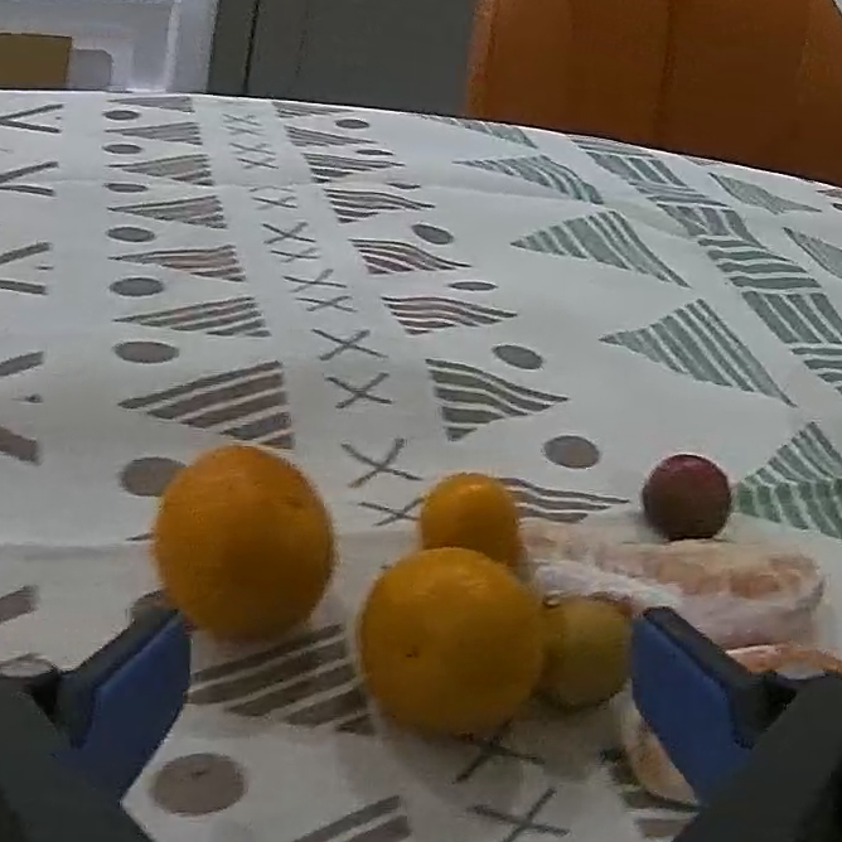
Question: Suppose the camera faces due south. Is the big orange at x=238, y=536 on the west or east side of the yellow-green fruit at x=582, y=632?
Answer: east

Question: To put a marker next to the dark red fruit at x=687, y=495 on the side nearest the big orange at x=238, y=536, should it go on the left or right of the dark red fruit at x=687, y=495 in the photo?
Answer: left

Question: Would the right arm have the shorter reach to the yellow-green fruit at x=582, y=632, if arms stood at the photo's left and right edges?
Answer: yes

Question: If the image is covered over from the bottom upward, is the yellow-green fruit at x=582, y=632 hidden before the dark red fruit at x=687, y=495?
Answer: yes

